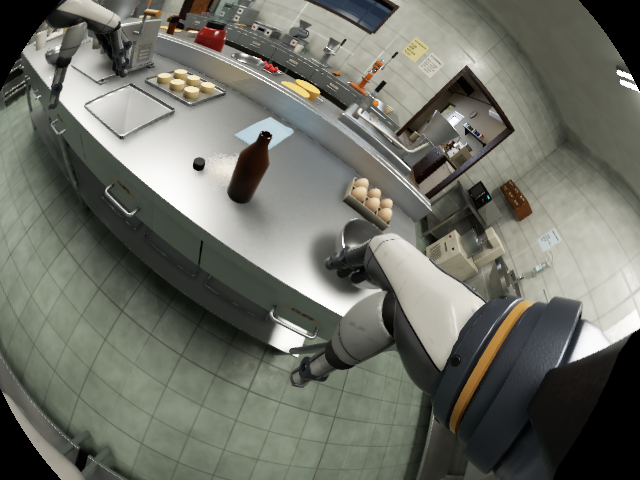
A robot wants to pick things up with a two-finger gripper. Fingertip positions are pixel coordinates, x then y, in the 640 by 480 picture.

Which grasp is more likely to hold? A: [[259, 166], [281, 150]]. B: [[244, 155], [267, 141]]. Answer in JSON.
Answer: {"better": "B", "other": "slips"}

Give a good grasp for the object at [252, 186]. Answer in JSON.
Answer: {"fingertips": [[247, 136], [277, 159]]}

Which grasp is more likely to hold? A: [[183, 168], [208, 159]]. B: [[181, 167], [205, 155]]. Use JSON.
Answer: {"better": "A", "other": "slips"}

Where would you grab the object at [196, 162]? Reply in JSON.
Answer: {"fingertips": [[188, 165], [208, 167]]}

